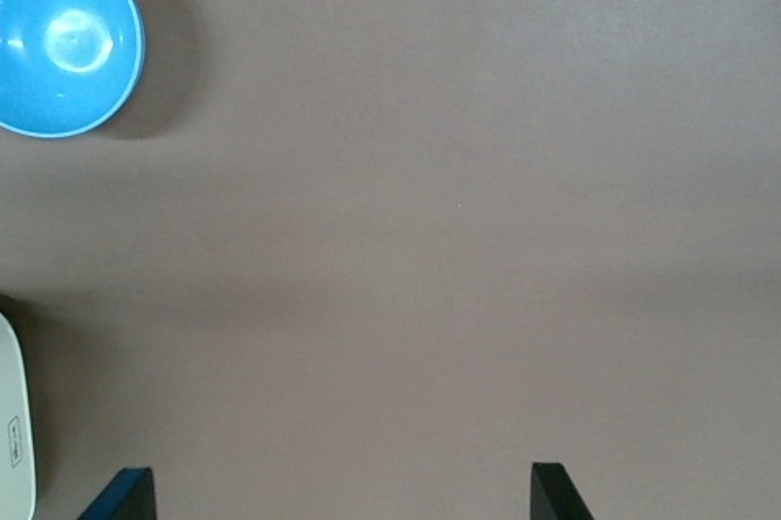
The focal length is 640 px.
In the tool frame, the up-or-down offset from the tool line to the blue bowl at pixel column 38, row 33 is 18.5 cm up.
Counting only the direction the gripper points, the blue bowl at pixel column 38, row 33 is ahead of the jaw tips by 31.2 cm.
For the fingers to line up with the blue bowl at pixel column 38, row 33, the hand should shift 24.5 cm to the left.
